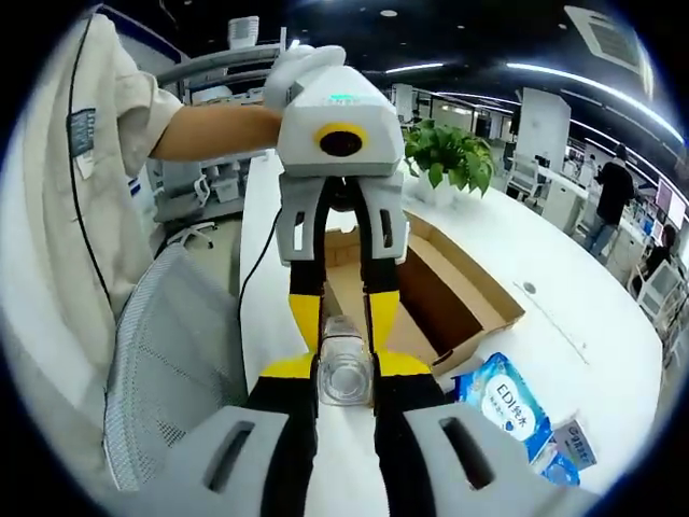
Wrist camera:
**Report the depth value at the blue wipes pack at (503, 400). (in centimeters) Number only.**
19.4

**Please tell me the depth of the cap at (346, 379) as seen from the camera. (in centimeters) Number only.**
10.2

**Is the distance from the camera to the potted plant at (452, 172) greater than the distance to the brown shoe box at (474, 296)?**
yes

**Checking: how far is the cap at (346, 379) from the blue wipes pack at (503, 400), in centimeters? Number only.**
25.6

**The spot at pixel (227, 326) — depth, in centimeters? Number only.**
33.6

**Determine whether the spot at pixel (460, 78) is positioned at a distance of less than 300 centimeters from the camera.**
no

